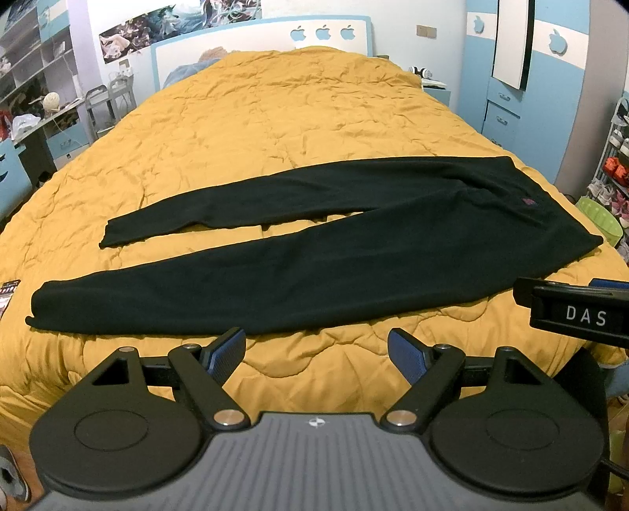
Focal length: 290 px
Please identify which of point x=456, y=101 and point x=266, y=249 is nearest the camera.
point x=266, y=249
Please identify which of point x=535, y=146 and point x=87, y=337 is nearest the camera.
point x=87, y=337
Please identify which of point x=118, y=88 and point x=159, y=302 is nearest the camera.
point x=159, y=302
